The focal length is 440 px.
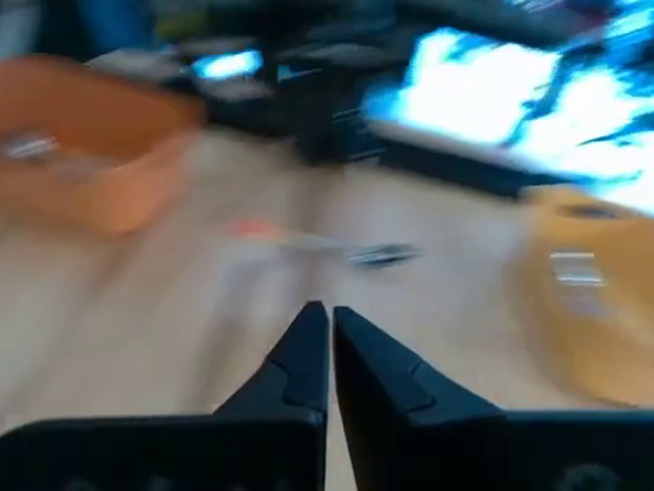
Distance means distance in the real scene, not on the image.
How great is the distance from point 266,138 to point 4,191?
0.993 ft

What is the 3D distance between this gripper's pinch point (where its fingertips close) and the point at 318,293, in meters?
0.266

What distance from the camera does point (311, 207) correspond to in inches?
18.52

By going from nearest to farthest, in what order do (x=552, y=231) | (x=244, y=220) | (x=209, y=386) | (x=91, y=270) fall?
1. (x=209, y=386)
2. (x=91, y=270)
3. (x=244, y=220)
4. (x=552, y=231)

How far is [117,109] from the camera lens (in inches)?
16.86

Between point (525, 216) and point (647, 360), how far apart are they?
10.90 inches

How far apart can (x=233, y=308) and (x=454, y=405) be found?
0.963 feet

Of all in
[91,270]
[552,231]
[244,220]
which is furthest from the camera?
[552,231]

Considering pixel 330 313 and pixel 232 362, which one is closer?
pixel 232 362

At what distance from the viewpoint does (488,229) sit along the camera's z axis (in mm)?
518

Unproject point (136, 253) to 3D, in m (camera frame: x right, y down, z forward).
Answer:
(-0.160, 0.006, 0.360)

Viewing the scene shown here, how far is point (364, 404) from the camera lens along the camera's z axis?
76 millimetres

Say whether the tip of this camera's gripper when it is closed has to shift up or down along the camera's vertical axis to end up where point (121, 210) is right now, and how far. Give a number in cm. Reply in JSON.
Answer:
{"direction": "up", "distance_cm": 4.7}

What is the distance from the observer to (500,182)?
0.590 metres

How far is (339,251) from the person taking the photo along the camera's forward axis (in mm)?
425

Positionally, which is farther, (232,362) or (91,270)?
(91,270)

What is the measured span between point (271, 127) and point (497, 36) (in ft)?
1.764

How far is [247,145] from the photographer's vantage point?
544 mm

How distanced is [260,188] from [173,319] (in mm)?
201

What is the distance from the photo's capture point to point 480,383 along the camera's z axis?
34.2 centimetres

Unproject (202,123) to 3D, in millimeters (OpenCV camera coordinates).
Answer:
(-161, -157, 556)

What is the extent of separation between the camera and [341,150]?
1.805 ft

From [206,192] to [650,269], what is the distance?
45.1cm

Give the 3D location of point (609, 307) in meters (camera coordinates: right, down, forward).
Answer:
(0.275, 0.061, 0.447)

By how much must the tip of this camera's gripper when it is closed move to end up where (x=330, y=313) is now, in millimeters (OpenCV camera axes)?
(-1, 33, 229)

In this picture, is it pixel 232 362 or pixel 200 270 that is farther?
pixel 200 270

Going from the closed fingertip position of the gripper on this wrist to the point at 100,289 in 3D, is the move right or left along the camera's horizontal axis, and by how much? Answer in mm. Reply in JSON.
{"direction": "left", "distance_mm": 175}
